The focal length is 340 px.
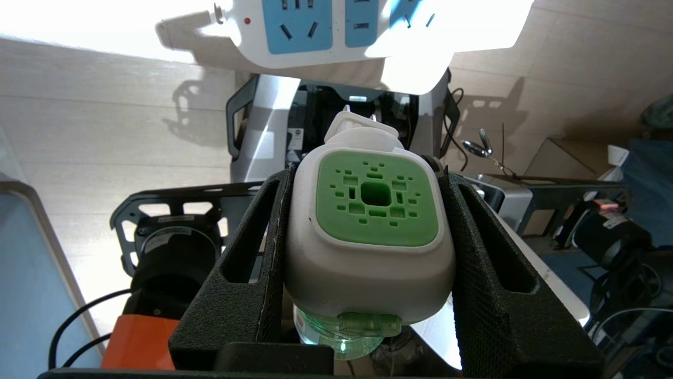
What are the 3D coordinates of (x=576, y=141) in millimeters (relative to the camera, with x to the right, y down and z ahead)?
(900, -197, 1253)

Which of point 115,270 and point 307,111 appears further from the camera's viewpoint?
point 115,270

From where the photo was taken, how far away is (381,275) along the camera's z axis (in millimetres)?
95

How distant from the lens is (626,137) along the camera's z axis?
1.307 m

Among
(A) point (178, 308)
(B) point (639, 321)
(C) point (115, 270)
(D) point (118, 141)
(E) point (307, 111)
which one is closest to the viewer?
(A) point (178, 308)

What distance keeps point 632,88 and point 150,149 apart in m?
1.629

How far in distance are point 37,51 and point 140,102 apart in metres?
0.247

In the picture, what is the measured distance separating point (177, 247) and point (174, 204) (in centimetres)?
5.6

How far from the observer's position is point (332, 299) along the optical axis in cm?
9.9

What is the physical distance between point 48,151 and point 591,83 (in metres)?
1.736

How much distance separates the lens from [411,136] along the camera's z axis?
35.45 inches

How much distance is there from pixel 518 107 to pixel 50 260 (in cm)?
169.4

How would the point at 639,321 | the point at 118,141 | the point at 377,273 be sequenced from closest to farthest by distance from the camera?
the point at 377,273
the point at 639,321
the point at 118,141

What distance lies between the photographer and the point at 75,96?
927 mm

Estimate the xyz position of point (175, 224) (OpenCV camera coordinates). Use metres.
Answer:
(-0.193, 0.037, 0.412)

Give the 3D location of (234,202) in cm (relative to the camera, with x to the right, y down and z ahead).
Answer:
(-12.8, 1.0, 43.4)

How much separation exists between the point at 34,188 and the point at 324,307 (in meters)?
1.368

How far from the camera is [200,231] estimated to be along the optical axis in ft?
1.374

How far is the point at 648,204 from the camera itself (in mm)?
915

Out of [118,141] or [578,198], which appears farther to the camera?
[118,141]

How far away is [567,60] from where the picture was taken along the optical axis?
1055 mm

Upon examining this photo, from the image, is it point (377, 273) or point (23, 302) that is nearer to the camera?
point (377, 273)

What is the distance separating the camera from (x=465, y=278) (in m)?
0.099
